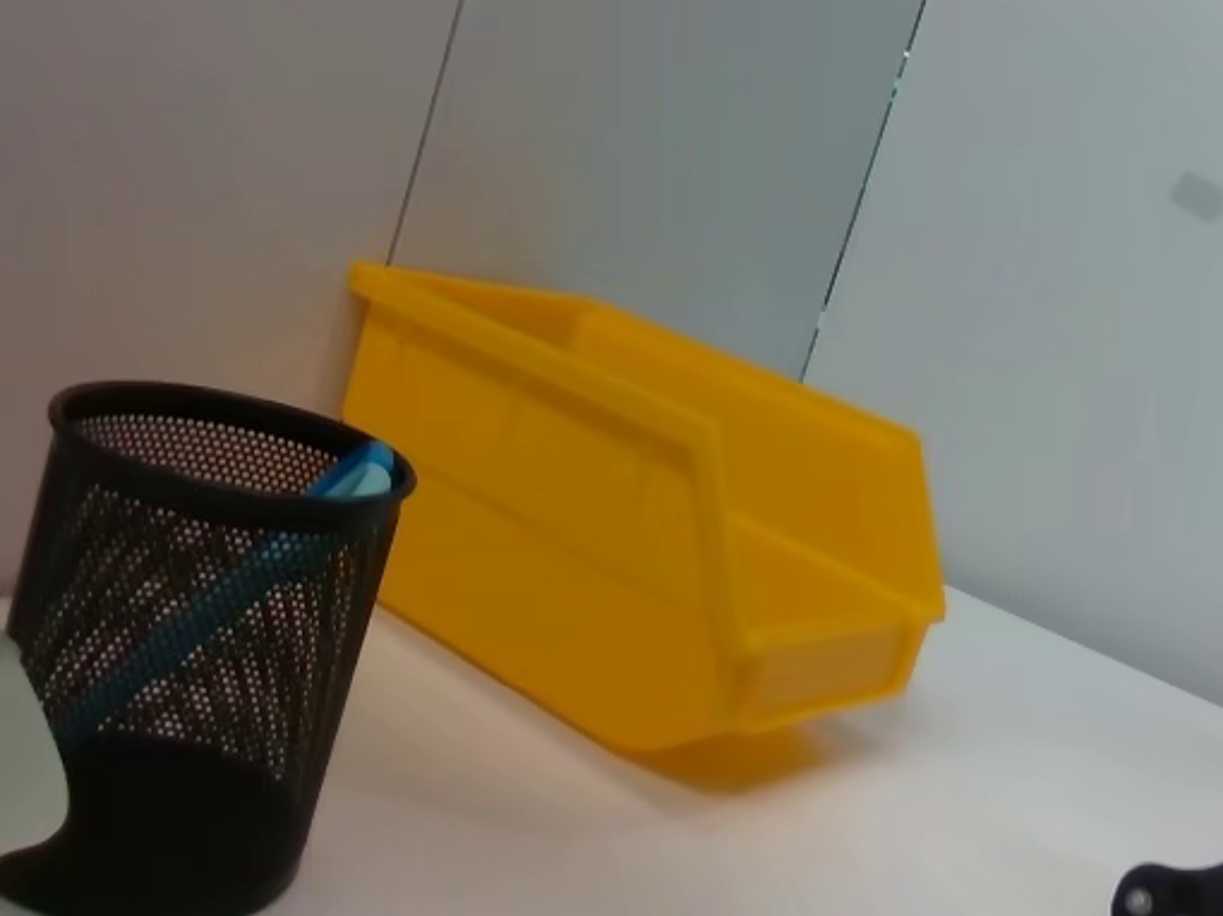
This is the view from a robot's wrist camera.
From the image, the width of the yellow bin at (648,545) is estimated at 23.3 cm.
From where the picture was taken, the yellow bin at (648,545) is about 46.9 cm away.
